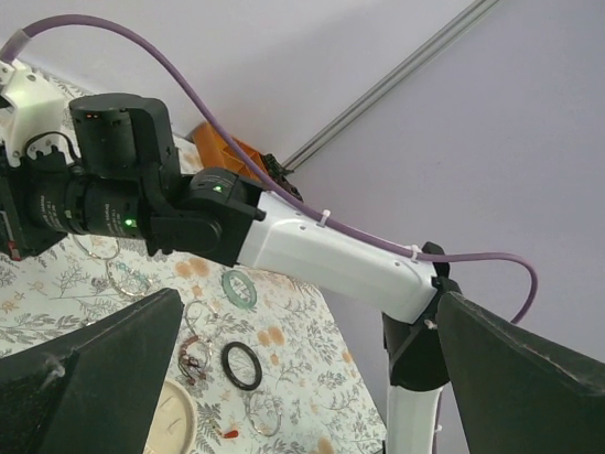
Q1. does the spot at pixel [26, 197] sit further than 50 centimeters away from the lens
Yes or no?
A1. no

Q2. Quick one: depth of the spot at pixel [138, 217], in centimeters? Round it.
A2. 36 centimeters

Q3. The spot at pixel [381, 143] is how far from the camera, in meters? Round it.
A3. 1.07 meters

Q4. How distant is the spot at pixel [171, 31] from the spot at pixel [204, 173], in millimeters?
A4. 486 millimeters

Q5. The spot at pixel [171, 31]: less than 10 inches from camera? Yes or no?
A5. no

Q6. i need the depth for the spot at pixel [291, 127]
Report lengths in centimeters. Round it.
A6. 109 centimeters

